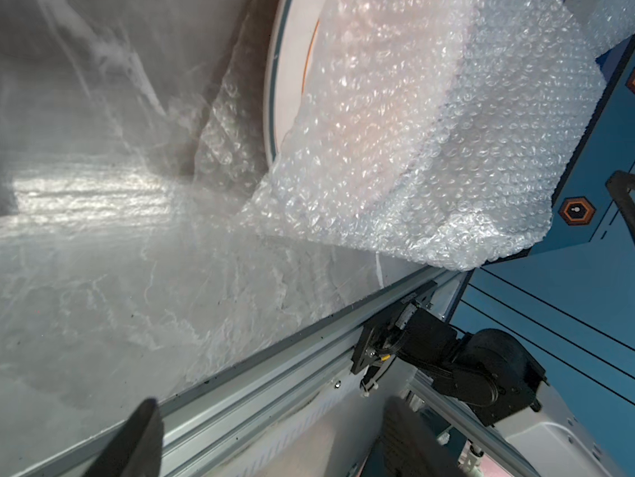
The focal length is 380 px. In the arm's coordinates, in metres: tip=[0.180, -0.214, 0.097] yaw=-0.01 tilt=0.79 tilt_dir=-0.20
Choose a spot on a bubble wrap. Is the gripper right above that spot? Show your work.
Bubble wrap: at (453, 85)
Spot straight below the gripper: (121, 253)
Error right in the image ~ 0.209 m
Error up in the image ~ 0.020 m
Image right, in the arm's axes = (cos(yaw), sin(yaw)) = (cos(-0.01), sin(-0.01)) = (1.000, -0.010)
Image up, in the arm's axes = (-sin(yaw), cos(yaw)) = (0.010, 1.000)
Move = error right * image right + error up * image up = 0.209 * (1.000, -0.010) + 0.020 * (0.010, 1.000) = (0.209, 0.018) m
Goal = tip + move = (0.180, -0.214) + (0.209, 0.018) = (0.389, -0.196) m
Length of the move = sqrt(0.209**2 + 0.018**2) = 0.210 m
Lined up (within 0.02 m)? 0.210 >= 0.02, so no
